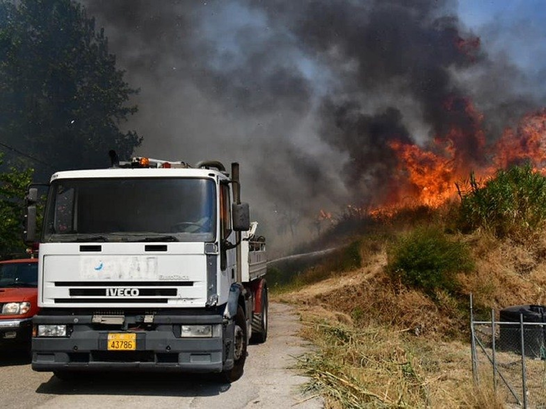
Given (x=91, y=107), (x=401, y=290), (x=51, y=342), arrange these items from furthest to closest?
(x=91, y=107)
(x=401, y=290)
(x=51, y=342)

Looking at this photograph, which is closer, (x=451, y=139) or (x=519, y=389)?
(x=519, y=389)

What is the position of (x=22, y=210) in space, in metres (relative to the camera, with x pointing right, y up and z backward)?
(-7.58, -0.20, -17.70)

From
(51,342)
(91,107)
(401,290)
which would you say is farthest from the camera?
(91,107)

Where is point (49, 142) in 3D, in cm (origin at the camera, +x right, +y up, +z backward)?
(-1216, 338, -3181)

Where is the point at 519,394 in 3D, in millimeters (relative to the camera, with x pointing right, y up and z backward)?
(4355, -3375, -10359)

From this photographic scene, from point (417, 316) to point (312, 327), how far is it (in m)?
7.92

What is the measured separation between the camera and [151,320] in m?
6.64

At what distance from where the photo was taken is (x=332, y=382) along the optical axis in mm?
7449

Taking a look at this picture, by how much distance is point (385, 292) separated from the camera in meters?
20.2

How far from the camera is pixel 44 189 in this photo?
30578 mm

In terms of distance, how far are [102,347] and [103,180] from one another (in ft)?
6.58

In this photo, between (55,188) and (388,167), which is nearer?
(55,188)

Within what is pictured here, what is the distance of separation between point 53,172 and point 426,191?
780 inches

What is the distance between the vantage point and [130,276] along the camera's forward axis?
6.67 m

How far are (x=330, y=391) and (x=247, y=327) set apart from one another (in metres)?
1.96

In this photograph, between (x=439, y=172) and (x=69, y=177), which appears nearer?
(x=69, y=177)

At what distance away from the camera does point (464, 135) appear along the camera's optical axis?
2838 cm

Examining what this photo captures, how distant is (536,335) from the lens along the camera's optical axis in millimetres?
13656

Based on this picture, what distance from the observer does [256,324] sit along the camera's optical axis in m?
10.6

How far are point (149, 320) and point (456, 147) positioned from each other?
23822 millimetres

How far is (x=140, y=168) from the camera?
752 centimetres

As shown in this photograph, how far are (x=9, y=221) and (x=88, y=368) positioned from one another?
11104mm
